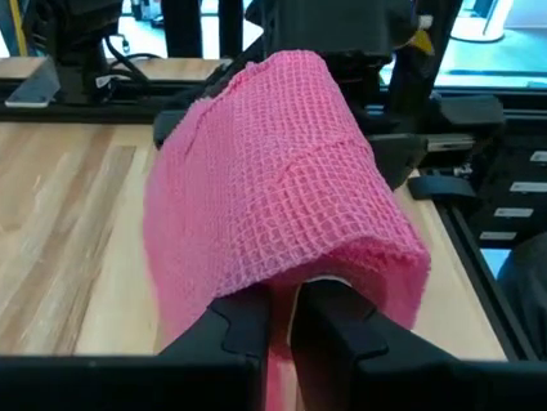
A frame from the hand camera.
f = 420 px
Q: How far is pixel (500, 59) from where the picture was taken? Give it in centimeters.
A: 246.2 centimeters
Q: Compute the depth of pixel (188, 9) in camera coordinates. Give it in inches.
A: 30.8 inches
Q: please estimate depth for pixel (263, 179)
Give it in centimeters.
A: 10.7 centimeters
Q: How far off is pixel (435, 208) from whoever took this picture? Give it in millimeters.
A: 395 millimeters
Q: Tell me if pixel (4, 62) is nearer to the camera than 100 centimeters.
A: yes
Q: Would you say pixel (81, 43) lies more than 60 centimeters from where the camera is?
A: no
